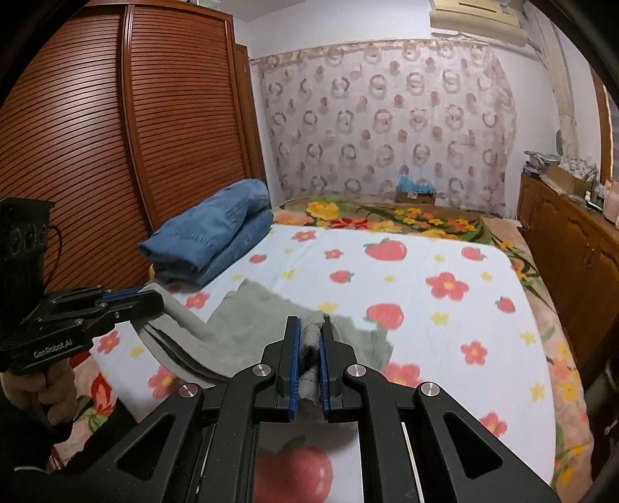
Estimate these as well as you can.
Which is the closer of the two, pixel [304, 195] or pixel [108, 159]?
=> pixel [108, 159]
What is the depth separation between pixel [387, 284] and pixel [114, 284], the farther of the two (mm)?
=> 276
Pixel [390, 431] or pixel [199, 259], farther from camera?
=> pixel [199, 259]
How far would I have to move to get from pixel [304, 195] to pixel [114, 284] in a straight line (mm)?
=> 1956
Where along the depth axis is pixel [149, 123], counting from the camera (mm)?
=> 680
